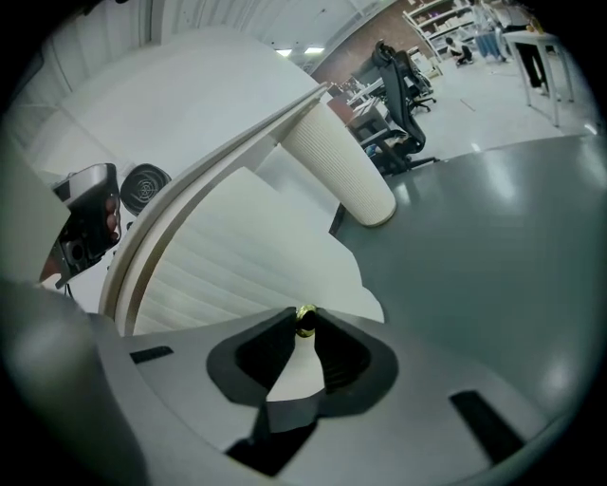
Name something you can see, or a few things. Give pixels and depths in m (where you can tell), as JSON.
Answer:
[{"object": "small gold knob", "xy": [304, 321]}, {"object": "fluted white cylinder", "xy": [340, 160], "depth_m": 0.593}]

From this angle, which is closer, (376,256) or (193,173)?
(193,173)

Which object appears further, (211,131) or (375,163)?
(375,163)

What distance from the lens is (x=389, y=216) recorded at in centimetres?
77.8

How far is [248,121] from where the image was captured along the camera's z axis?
72.4 centimetres

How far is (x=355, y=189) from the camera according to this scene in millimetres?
688

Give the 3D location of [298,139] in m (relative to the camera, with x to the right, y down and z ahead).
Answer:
(-0.029, -0.449, 0.538)

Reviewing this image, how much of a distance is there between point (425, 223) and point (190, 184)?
866 mm

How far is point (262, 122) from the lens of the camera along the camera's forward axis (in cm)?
24.8

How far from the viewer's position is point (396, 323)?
18.59 inches

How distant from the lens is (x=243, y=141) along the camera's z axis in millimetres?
226

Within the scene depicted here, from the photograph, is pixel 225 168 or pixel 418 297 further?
pixel 418 297

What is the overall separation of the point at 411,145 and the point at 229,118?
125.0 centimetres

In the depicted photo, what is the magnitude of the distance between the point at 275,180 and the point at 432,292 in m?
0.974

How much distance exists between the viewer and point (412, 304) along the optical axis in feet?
1.532

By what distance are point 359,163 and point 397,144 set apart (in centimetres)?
55.1

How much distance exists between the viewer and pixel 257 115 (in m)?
0.757

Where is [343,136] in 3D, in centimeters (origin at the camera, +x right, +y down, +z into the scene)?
(17.3, -47.7, 54.0)
